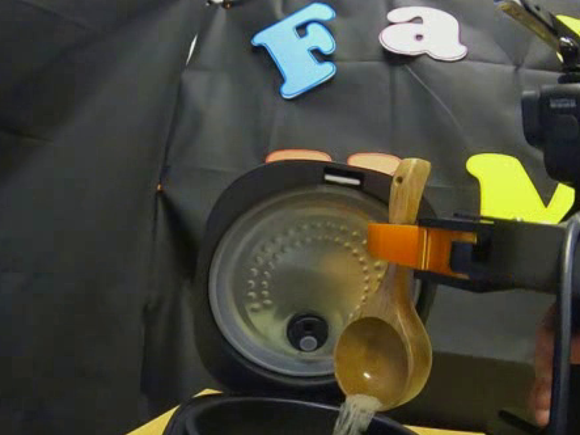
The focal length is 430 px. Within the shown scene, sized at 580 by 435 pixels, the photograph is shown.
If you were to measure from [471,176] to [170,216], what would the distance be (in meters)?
0.698

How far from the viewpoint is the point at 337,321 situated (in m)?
0.362

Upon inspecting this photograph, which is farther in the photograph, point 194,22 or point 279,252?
point 194,22

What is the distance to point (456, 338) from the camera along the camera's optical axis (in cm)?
72.9

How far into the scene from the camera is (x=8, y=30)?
69.0 cm

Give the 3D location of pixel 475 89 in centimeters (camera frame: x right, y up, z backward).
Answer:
(44.0, 34.6, -85.9)

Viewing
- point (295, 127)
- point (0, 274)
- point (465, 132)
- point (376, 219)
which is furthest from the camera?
point (295, 127)

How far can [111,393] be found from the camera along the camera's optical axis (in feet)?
2.777

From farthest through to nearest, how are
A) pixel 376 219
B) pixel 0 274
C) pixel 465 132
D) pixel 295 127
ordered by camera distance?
pixel 295 127 > pixel 465 132 > pixel 0 274 > pixel 376 219

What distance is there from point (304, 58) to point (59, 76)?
63.2 cm

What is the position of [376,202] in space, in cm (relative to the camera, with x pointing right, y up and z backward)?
(7.0, 1.5, -33.1)

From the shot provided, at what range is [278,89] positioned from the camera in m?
1.091

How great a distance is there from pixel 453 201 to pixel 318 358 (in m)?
0.587

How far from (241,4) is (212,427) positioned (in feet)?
4.679

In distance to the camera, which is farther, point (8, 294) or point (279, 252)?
point (8, 294)

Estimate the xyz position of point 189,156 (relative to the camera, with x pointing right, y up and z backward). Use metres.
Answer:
(-0.253, 0.184, -1.047)

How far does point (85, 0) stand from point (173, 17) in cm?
33.1

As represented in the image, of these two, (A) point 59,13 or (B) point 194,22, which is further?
(B) point 194,22

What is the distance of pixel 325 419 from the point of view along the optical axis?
328 millimetres

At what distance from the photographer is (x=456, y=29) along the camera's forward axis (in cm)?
92.1

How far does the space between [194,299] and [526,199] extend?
708mm

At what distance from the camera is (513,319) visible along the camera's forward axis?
69.8 centimetres

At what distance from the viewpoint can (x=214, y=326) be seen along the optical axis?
0.339 metres
